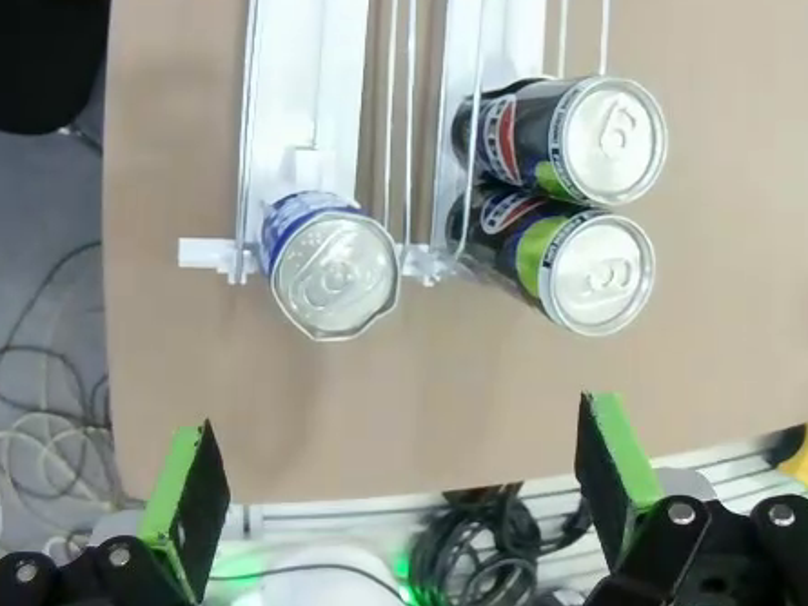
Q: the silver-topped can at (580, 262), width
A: 0.05 metres
